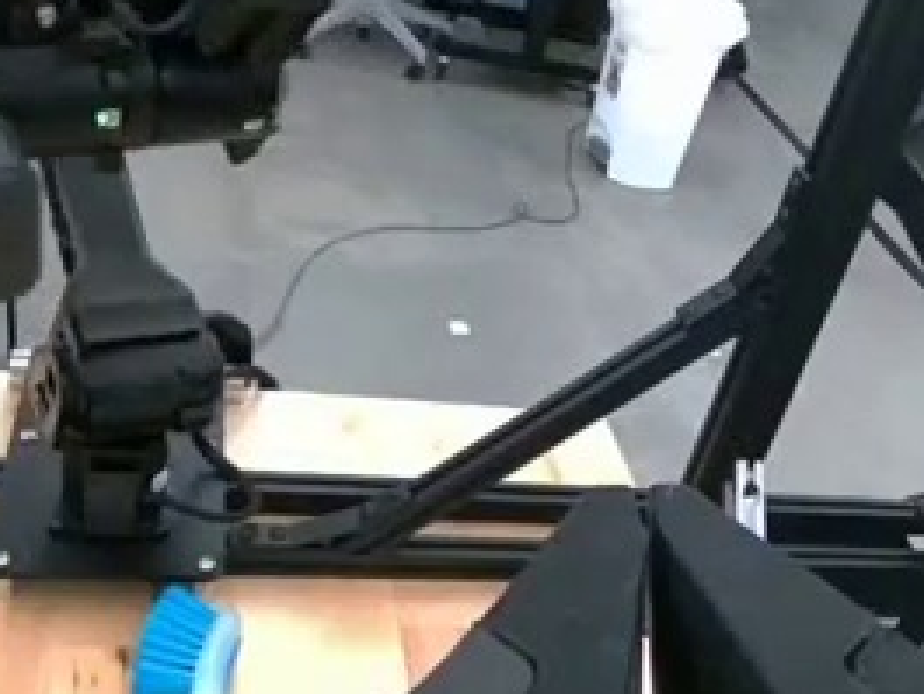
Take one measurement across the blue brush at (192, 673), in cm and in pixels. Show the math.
True span ≈ 4.8 cm
Edges: (134, 673), (231, 673)
Span in pixels = 231 - 134 = 97 px
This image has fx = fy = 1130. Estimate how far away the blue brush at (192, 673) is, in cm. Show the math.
Distance = focal length × true span / span in pixels = 1130 × 4.8 / 97 = 55.9 cm
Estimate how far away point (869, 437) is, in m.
2.66
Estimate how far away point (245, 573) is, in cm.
66.2
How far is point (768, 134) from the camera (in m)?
4.31
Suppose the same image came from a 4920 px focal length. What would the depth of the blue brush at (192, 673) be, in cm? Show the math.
Distance = focal length × true span / span in pixels = 4920 × 4.8 / 97 = 243.5 cm
